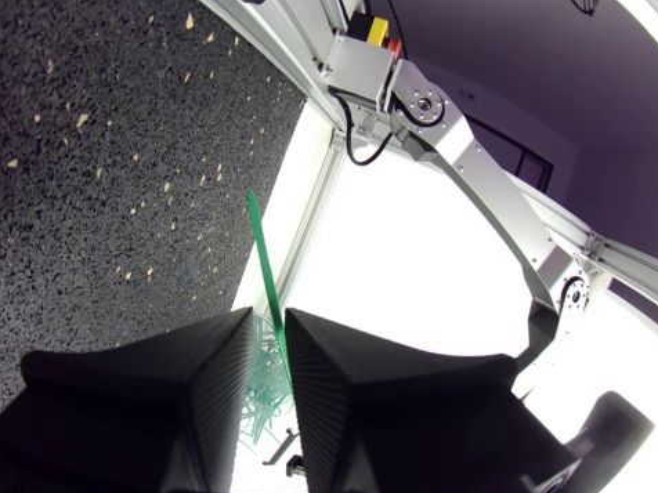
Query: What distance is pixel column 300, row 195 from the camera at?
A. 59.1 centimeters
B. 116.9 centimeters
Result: A.
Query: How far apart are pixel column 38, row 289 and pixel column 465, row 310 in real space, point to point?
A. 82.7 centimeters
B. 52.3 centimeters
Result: A.
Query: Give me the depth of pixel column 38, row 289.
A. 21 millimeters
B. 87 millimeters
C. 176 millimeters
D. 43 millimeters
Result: B.
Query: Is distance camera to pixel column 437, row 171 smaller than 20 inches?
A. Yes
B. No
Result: B.
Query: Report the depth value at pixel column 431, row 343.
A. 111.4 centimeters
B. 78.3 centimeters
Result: B.
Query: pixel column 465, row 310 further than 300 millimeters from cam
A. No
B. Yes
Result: B.
